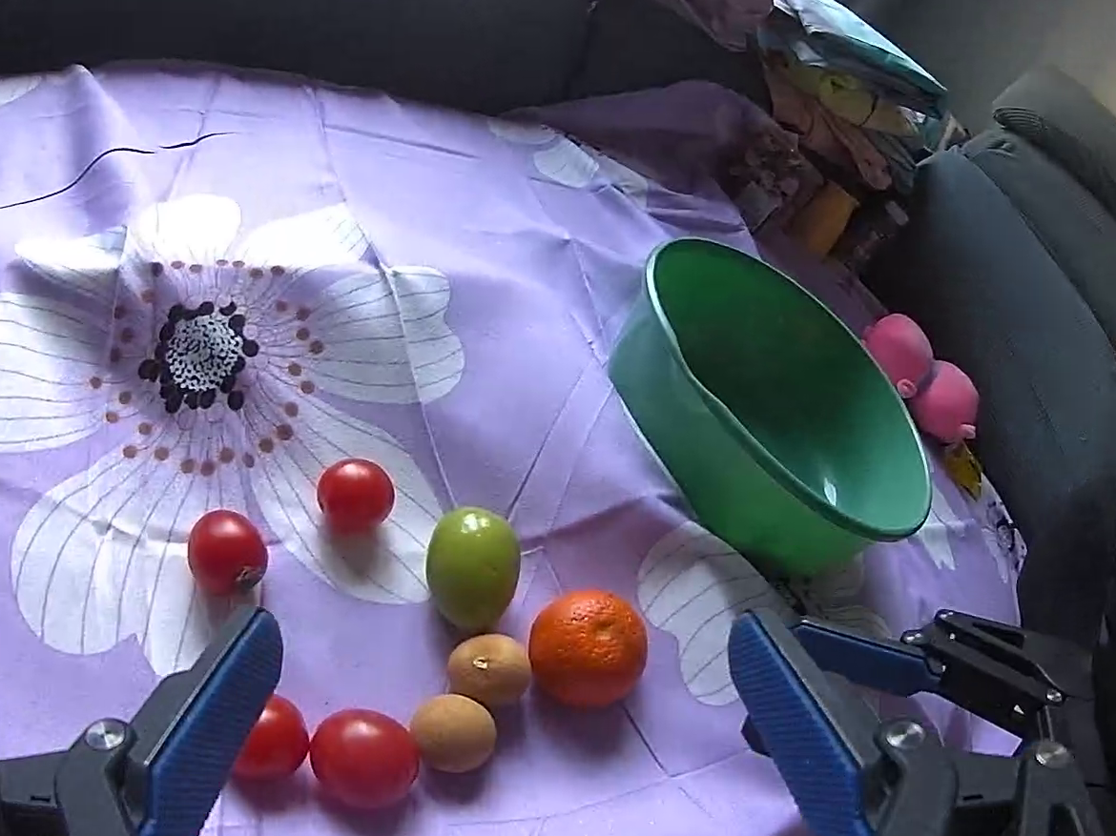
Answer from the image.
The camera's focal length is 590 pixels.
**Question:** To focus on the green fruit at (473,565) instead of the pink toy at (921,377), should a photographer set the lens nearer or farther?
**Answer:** nearer

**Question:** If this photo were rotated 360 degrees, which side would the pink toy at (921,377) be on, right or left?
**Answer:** right

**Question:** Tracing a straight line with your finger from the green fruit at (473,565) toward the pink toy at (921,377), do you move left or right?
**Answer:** right

